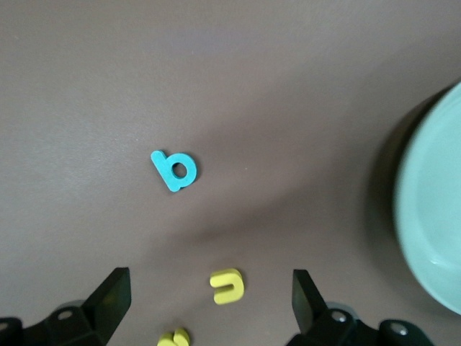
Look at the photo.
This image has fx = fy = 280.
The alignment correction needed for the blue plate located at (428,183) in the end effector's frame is 0.162 metres right and 0.047 metres up.
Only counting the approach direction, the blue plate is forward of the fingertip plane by 0.053 metres.
